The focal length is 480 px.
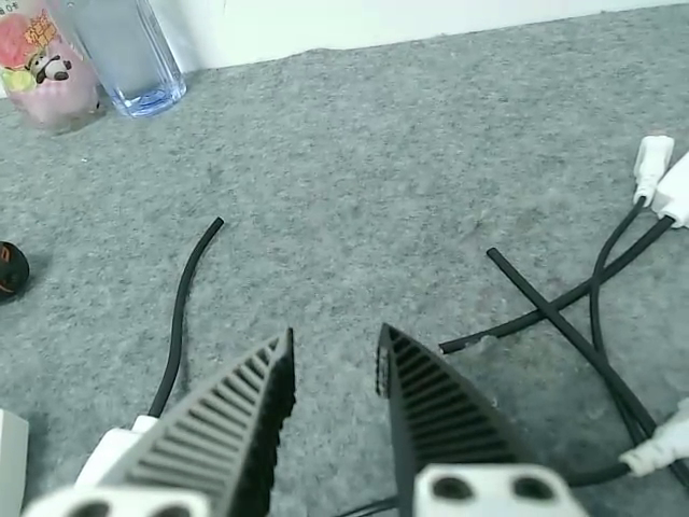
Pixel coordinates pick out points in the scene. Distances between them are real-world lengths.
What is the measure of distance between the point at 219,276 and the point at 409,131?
0.159 m

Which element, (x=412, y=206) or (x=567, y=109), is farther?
(x=567, y=109)

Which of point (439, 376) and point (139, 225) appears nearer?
point (439, 376)

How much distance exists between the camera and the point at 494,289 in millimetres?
232

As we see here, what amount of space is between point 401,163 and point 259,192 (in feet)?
0.301

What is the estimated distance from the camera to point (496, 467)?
0.258 ft

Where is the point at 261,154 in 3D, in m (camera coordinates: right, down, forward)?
(-0.057, -0.073, 0.340)

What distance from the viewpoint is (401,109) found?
34.6 centimetres

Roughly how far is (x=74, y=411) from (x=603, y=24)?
0.439 m

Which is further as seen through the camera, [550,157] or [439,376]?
[550,157]

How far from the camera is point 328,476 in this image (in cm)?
19.0

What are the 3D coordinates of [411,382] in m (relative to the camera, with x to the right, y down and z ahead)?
(0.015, 0.027, 0.105)

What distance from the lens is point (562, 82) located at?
334 millimetres

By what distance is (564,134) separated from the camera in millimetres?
298

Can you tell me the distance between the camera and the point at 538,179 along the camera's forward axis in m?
0.275

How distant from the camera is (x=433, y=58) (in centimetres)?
38.6

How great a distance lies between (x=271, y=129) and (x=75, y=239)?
0.152 meters
